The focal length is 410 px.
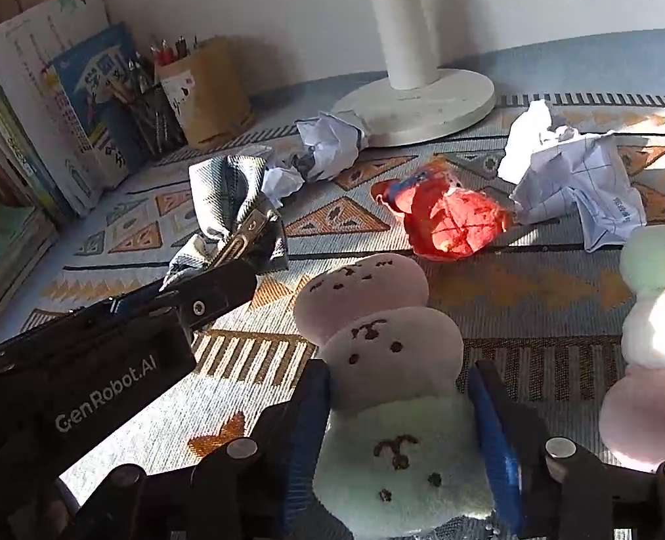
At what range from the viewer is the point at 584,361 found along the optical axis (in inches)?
5.45

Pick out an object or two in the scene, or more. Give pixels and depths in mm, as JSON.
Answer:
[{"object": "red crumpled wrapper", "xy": [450, 216], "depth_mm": 200}]

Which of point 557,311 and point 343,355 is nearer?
point 343,355

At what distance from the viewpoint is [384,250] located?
0.749ft

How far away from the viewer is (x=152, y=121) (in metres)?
0.495

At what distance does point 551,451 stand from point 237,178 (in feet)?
0.538

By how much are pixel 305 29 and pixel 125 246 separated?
31.5cm

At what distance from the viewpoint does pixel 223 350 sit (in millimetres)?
213

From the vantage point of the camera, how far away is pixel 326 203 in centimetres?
28.4

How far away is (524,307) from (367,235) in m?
0.107

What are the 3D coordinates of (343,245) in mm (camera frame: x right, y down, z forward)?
(7, -15, 243)

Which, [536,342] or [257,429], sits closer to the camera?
[257,429]

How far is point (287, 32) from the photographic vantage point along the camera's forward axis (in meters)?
0.431

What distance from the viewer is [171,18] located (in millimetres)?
451

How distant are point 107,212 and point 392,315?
1.458 feet

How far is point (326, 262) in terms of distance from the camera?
23.7cm

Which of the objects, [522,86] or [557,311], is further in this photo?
[522,86]

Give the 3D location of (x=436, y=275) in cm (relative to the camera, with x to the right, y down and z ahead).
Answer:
(5.3, 0.3, 20.2)
